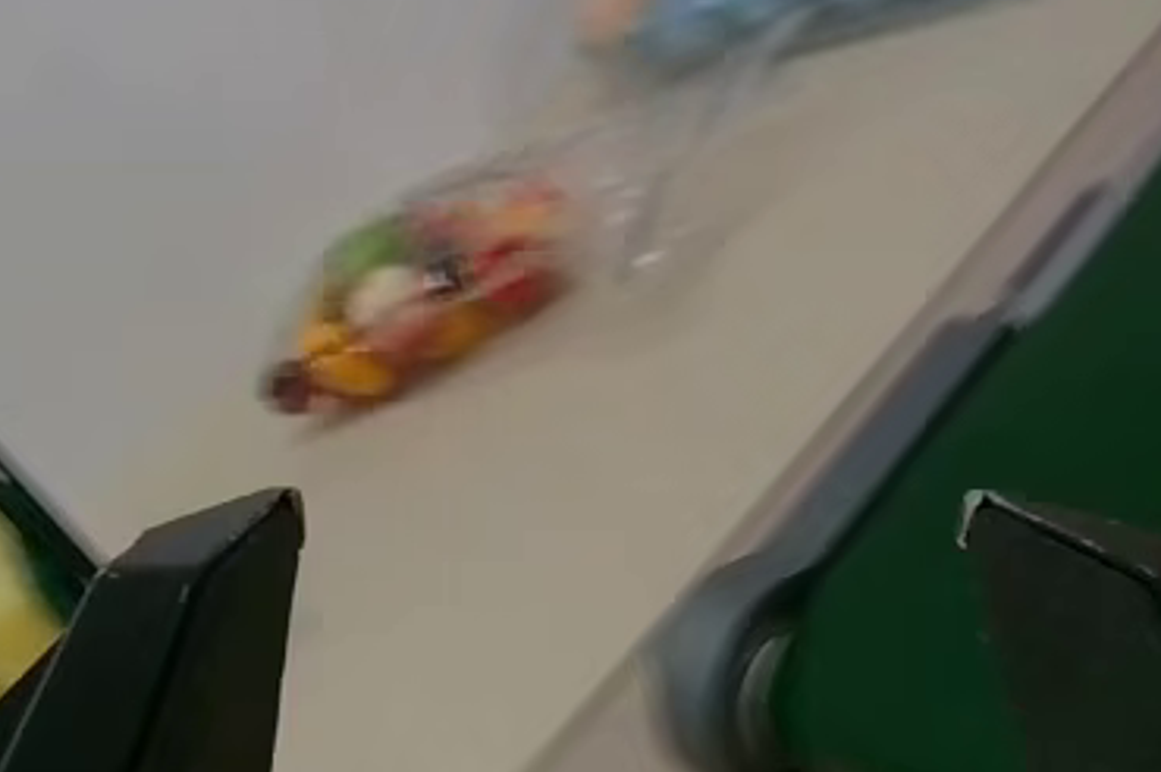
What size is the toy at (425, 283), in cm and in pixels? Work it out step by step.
Physical size ≈ 16.0 cm
Edges: (265, 374), (571, 202)
Size in pixels = √((571 - 265)² + (374 - 202)²) = 351 px
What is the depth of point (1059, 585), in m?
0.090
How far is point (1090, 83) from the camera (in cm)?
42.4
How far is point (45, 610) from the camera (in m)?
0.375
